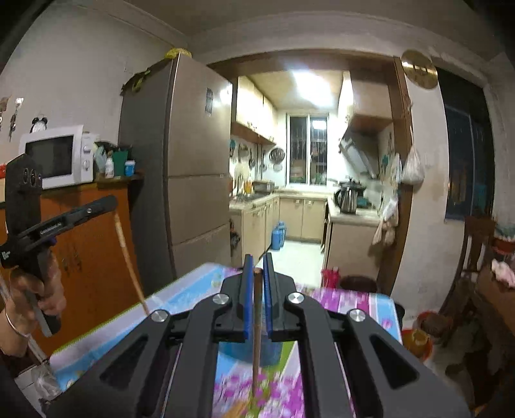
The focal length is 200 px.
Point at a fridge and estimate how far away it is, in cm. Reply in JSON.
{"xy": [176, 119], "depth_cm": 84.6}
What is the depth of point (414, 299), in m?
1.17
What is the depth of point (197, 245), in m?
1.12
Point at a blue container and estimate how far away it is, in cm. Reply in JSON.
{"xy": [281, 227], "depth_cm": 310.8}
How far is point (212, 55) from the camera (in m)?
1.33
